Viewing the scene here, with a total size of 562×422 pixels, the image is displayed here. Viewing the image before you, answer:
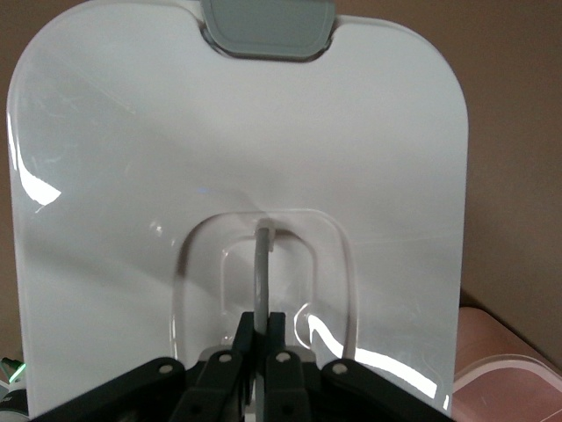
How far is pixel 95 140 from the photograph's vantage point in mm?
156

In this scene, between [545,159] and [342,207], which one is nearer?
[342,207]

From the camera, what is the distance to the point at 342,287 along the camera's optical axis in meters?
0.18

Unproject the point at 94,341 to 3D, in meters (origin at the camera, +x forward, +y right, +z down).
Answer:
(0.169, -0.095, 0.063)

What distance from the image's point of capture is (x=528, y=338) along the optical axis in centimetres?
53.3

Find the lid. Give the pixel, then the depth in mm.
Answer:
(369, 132), 171 mm

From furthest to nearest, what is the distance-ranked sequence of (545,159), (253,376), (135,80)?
(545,159) > (135,80) > (253,376)

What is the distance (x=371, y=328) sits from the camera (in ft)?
0.61

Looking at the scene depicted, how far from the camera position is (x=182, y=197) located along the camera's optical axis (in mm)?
165

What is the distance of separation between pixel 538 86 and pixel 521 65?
35mm

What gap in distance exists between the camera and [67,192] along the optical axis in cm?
15.7

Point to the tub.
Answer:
(509, 379)

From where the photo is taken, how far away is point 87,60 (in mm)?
151

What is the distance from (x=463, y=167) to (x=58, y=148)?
0.20m

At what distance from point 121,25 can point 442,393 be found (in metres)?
0.26

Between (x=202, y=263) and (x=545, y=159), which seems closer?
(x=202, y=263)

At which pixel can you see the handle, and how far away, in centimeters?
(261, 273), 15.4 centimeters

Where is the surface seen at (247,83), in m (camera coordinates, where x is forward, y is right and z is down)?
(0.161, -0.017, -0.062)

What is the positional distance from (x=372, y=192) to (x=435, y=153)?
4.0 centimetres

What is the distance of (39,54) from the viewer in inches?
5.85
